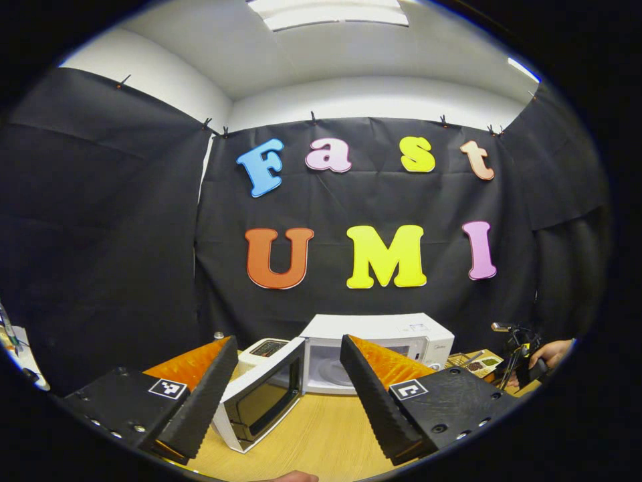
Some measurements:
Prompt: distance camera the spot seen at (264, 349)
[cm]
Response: 52.8

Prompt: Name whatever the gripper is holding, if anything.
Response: Nothing

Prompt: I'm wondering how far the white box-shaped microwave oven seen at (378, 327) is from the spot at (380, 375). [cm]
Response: 52.8

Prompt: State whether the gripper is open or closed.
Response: The gripper is open, with a wide gap between its two fingers.

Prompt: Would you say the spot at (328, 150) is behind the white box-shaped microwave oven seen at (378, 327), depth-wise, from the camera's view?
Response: Yes.

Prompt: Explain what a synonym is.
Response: A synonym is a word that has the same or nearly the same meaning as another word.

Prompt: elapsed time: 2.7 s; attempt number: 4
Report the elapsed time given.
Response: 2.7 s

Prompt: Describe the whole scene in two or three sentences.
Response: A two-fingered gripper with orange and black parts reaches over a light wooden table toward a white microwave with its door open. Black cloth hangs on the walls behind, with large colorful letters spelling "Fast UMI" on it. Parts of a person's hands are visible at the bottom and right edges.

